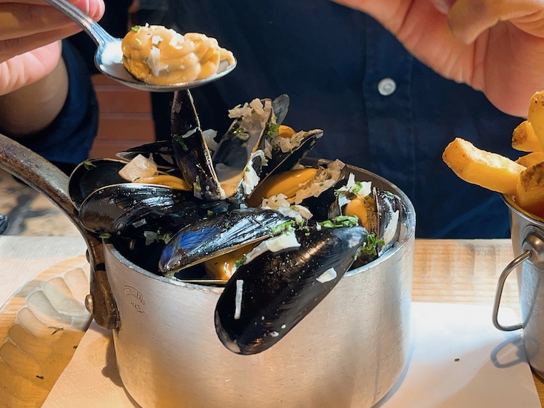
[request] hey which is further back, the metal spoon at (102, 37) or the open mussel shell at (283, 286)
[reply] The metal spoon.
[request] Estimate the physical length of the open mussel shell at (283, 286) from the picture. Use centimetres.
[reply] 6.4 cm.
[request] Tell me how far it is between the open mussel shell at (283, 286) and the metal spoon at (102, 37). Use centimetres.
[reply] 17.7 cm.
